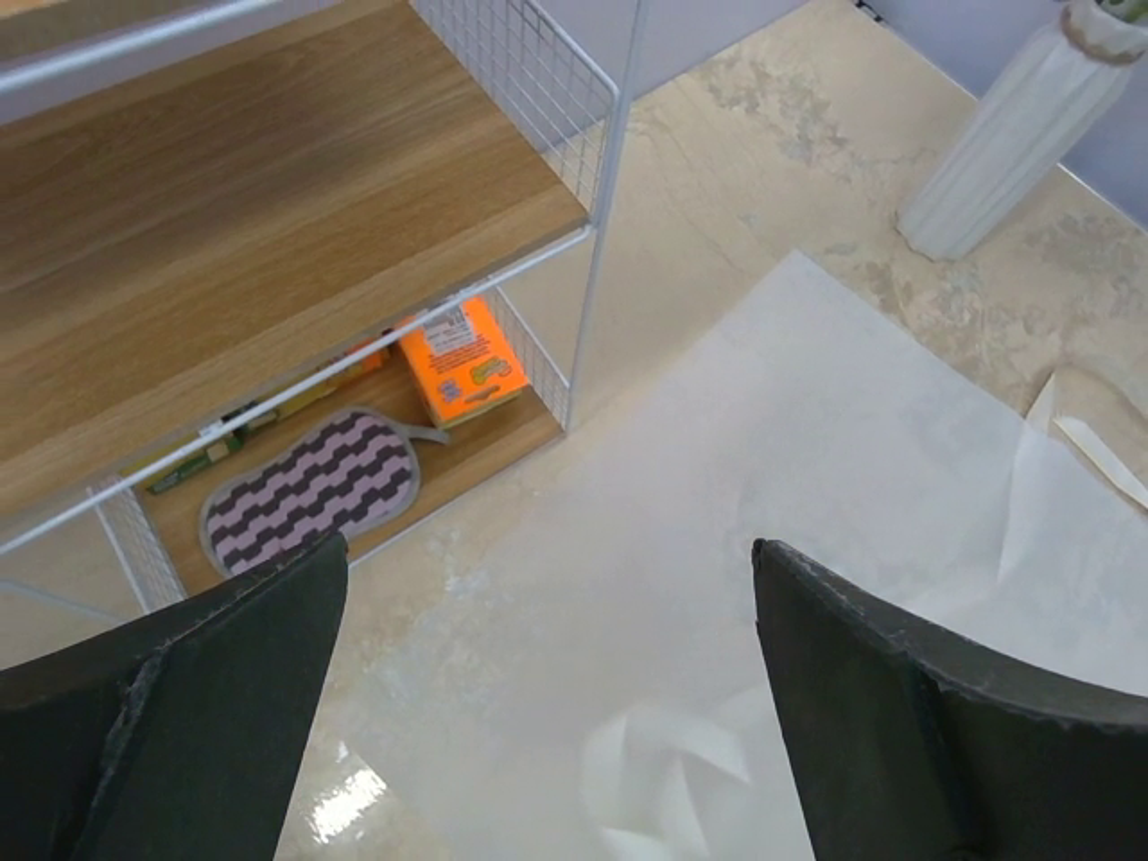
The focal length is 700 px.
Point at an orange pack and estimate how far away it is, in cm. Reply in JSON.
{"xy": [463, 363], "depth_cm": 51.4}
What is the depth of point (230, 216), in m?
0.316
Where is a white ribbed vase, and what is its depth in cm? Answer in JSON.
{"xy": [1069, 72], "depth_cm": 49.6}
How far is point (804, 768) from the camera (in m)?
0.114
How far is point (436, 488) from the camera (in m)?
0.526
